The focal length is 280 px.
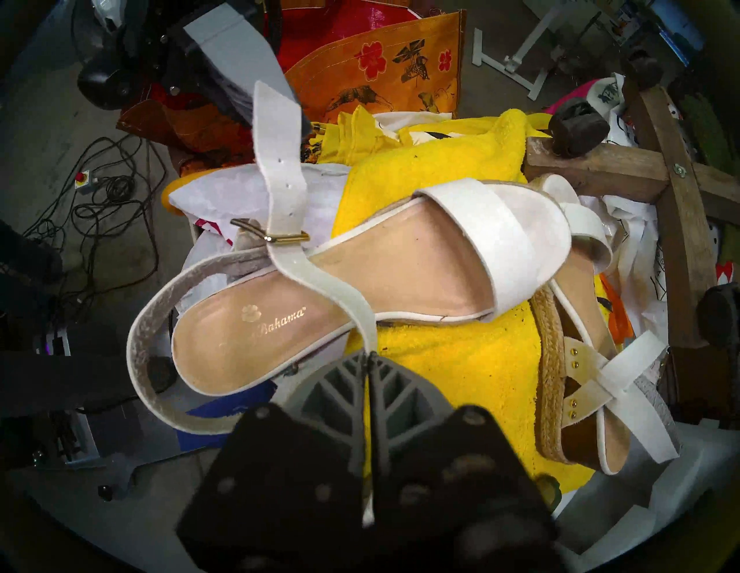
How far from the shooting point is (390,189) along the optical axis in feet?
0.69

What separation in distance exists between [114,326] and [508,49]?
280.7 centimetres

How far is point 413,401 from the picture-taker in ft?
0.29

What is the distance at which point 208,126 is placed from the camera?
0.21 metres

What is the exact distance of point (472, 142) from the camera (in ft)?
0.84

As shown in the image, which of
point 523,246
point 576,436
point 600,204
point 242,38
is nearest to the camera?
point 242,38

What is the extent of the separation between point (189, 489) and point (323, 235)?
1.09 meters

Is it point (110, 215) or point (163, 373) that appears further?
point (110, 215)

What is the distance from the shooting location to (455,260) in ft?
0.57

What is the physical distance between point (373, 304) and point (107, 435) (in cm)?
90.9

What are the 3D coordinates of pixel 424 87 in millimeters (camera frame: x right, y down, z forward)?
(70, -234, 322)

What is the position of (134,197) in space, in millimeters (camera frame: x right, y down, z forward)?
(-969, -336, 1035)

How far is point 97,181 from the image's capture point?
100.1 centimetres

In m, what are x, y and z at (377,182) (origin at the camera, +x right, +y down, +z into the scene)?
(0.008, -0.072, 0.210)

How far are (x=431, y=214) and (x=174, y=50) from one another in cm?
17.6

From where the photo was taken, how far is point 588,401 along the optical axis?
0.559 feet

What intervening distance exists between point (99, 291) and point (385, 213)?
126.1 cm

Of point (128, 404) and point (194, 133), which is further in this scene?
point (128, 404)

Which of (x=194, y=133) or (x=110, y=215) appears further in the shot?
(x=110, y=215)

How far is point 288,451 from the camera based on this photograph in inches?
2.37

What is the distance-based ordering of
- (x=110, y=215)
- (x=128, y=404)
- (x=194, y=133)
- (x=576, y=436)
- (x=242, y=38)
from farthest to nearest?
(x=110, y=215) → (x=128, y=404) → (x=194, y=133) → (x=576, y=436) → (x=242, y=38)

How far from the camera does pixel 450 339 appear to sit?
0.20 m

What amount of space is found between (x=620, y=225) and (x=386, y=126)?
272 millimetres
